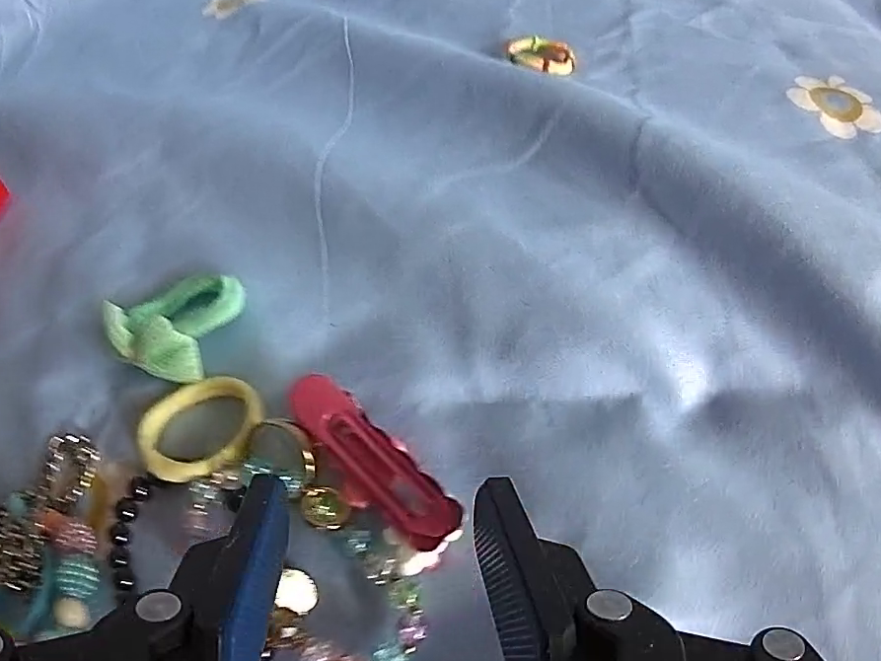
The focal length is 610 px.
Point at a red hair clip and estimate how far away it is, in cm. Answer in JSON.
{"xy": [381, 470], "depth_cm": 14.4}
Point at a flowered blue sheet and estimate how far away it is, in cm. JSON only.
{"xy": [786, 296], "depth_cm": 14.1}
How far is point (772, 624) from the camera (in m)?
0.101
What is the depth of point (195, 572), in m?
0.087
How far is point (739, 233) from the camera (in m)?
0.152
